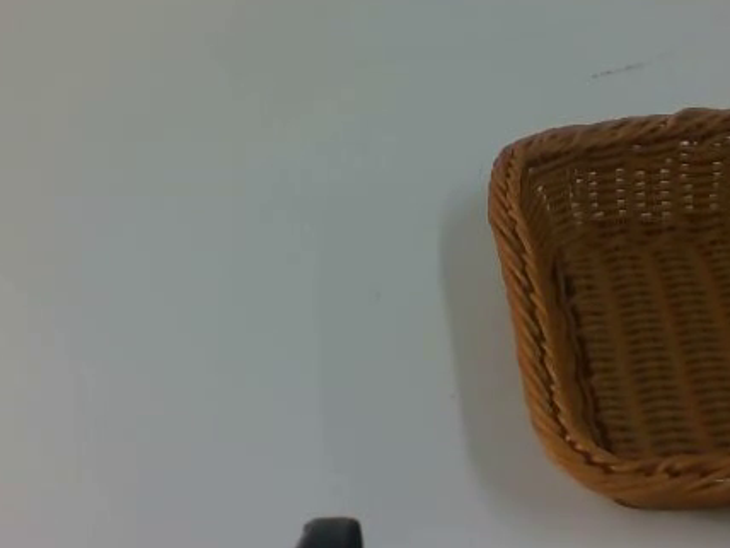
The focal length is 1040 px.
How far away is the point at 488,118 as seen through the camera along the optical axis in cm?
61.5

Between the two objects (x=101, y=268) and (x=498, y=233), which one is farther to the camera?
(x=101, y=268)

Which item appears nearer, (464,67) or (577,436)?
(577,436)

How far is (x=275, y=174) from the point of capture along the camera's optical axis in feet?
1.95

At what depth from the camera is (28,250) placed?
0.57 m

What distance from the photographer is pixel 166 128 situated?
2.059 feet

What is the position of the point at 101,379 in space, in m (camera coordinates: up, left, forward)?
(-0.051, 0.126, 0.504)

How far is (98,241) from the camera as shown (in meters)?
0.57

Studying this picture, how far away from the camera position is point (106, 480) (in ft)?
1.53

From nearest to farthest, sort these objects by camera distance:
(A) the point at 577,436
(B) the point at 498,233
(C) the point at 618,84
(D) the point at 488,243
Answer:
(A) the point at 577,436
(B) the point at 498,233
(D) the point at 488,243
(C) the point at 618,84

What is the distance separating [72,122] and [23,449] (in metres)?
0.23

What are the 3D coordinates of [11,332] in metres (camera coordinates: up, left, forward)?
(-0.029, 0.177, 0.529)

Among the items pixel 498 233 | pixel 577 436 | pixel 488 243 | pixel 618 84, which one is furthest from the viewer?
pixel 618 84

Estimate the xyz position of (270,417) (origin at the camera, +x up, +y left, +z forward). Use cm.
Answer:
(-6.6, 4.4, 48.3)

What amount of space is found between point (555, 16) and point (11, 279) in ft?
1.22

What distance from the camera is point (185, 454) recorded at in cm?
47.3

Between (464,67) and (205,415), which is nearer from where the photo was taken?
(205,415)

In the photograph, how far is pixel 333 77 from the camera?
0.65 meters

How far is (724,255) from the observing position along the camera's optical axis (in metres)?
0.52

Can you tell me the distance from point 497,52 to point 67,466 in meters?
0.36

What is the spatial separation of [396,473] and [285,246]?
0.499ft

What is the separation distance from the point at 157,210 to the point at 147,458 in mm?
161

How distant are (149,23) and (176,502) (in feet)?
1.21
